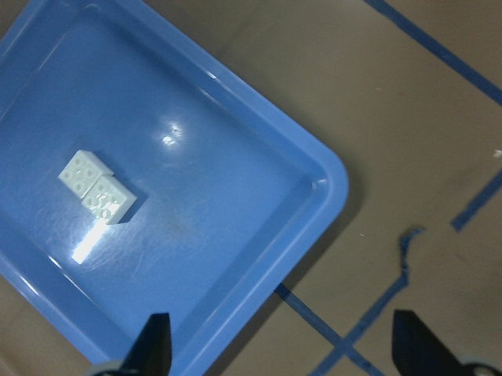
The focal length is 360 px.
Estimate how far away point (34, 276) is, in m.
0.328
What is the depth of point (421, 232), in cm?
29.8
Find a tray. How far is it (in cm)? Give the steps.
Position in the image: (238, 188)
Edge pixels: (30, 301), (219, 63)
Size in the image = sqrt((219 - 30)**2 + (301 - 63)**2) = 304 px
True size ~ 26.3 cm
Distance = focal length * true size / size in the image = 360 * 26.3 / 304 = 31.1 cm
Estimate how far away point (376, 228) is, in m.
0.304
